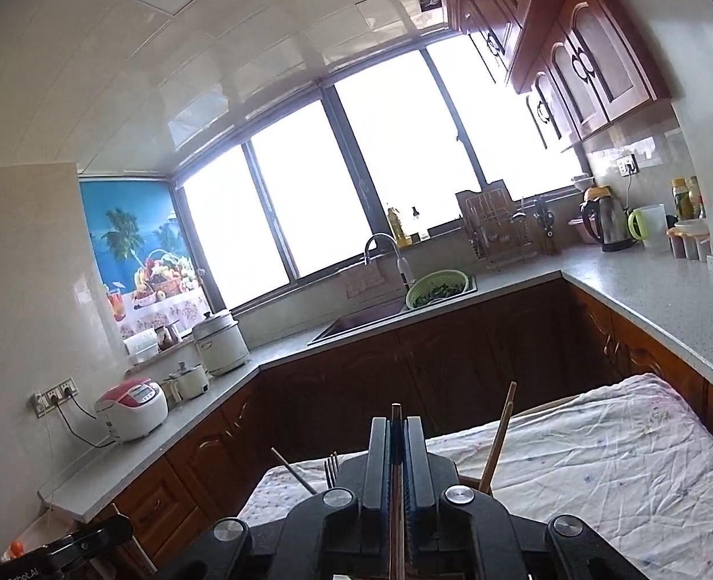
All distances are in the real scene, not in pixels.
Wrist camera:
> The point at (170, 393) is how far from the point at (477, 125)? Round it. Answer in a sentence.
The direct distance between the point at (477, 125) and the point at (170, 393) works out to 7 feet.
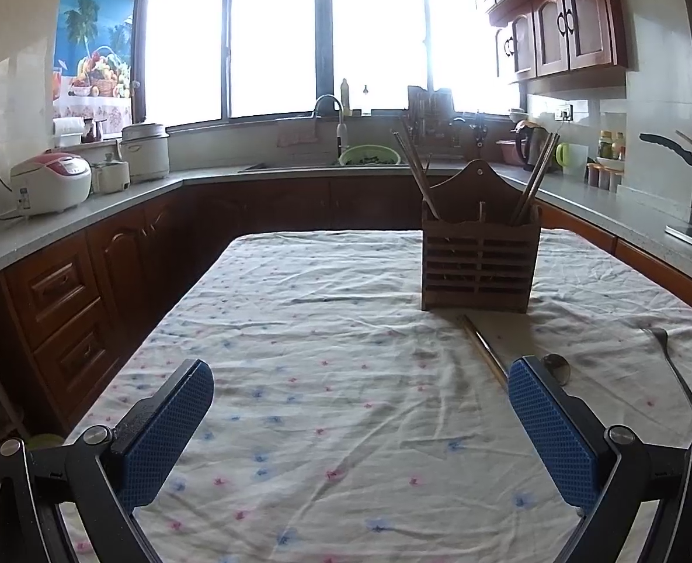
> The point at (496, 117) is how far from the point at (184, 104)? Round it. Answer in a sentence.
The direct distance between the point at (184, 104) and the point at (496, 117) works out to 7 feet.
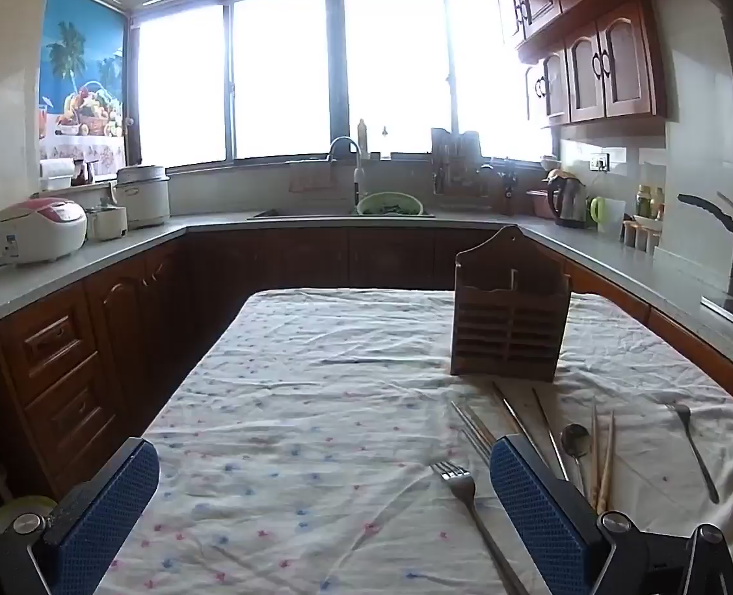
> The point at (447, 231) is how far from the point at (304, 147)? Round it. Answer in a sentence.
The direct distance between the point at (304, 147) and the point at (447, 231) works out to 4 feet.
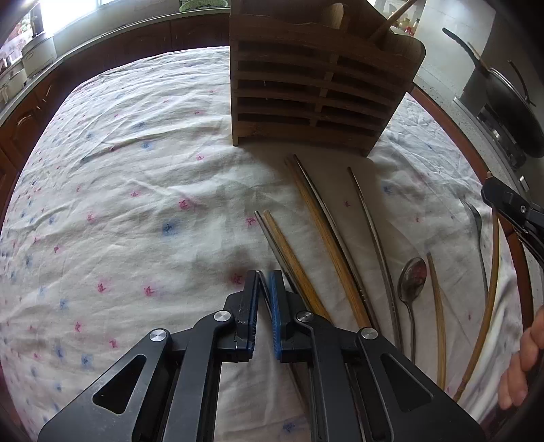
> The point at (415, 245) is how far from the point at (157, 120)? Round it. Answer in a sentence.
The direct distance between the point at (157, 120) and the point at (415, 245) works out to 1 foot.
